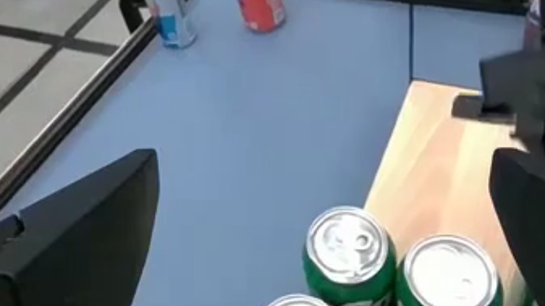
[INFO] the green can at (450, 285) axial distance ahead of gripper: 15.7 centimeters
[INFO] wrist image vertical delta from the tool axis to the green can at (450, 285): down 16.7 centimeters
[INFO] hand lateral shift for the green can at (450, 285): right 9.4 centimeters
